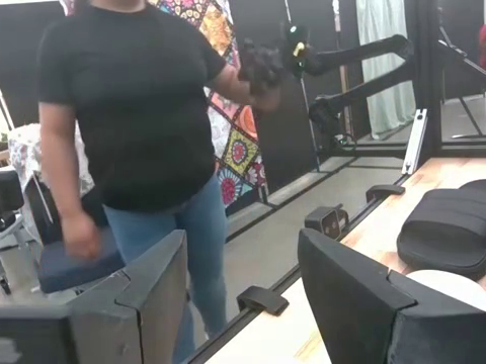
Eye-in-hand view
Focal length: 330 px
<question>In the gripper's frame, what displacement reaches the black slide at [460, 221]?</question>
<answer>Right: 0.266 meters, down: 0.113 meters and forward: 0.231 meters.</answer>
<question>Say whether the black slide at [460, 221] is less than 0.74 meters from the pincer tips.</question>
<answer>Yes.</answer>
